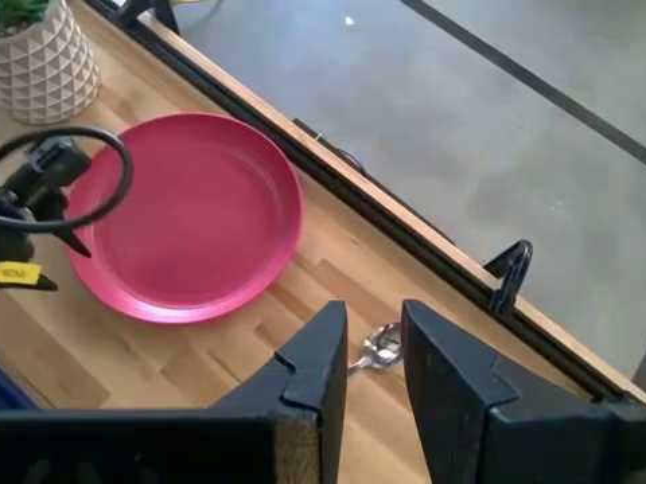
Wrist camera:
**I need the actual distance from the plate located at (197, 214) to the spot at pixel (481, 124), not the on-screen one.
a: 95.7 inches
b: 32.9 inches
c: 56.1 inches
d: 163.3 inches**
c: 56.1 inches

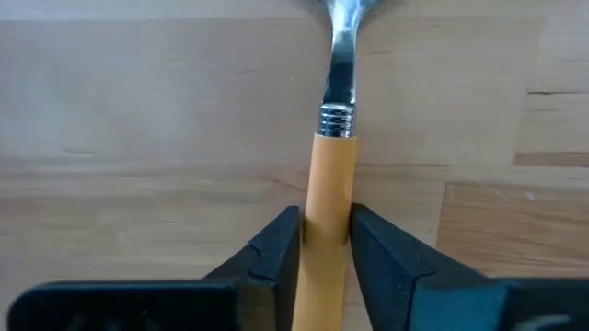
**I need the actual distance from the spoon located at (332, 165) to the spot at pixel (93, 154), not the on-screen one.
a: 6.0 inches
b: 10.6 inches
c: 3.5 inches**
c: 3.5 inches

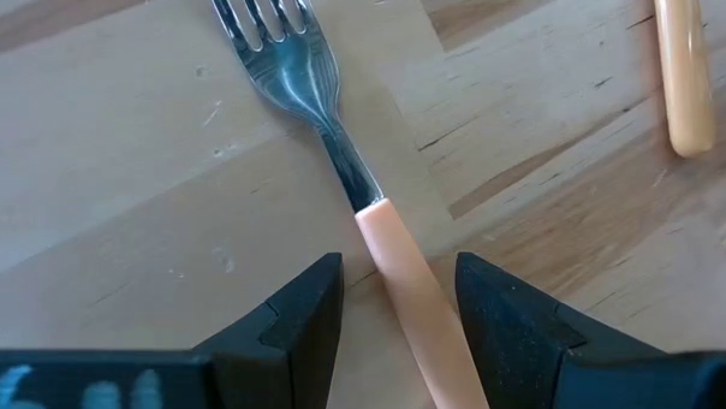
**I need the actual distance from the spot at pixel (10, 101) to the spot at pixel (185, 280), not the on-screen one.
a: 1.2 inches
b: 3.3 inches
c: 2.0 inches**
c: 2.0 inches

